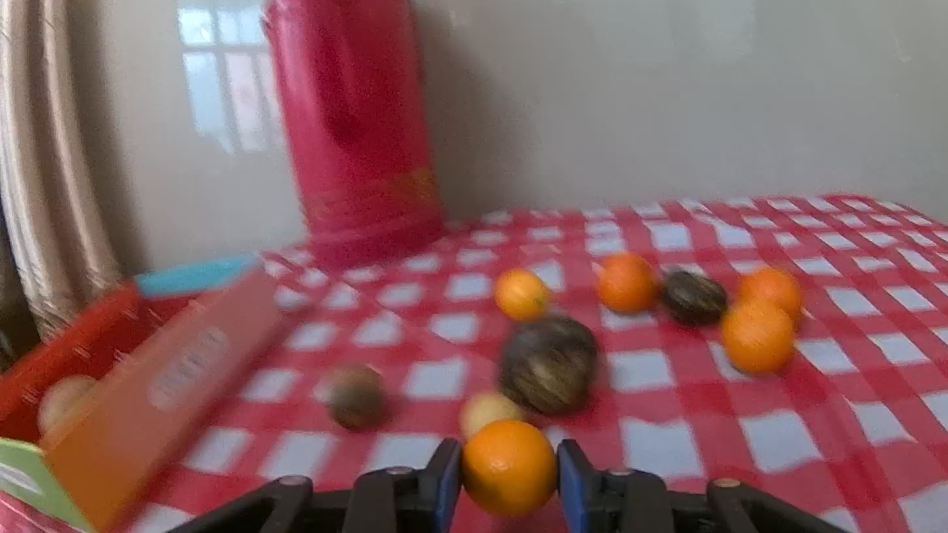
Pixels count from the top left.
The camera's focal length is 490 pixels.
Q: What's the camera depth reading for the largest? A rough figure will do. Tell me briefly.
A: Estimated at 211 millimeters.
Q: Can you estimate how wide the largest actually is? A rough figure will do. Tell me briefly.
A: About 45 millimeters.
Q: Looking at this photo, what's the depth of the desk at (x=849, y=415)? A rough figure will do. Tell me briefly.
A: About 174 millimeters.
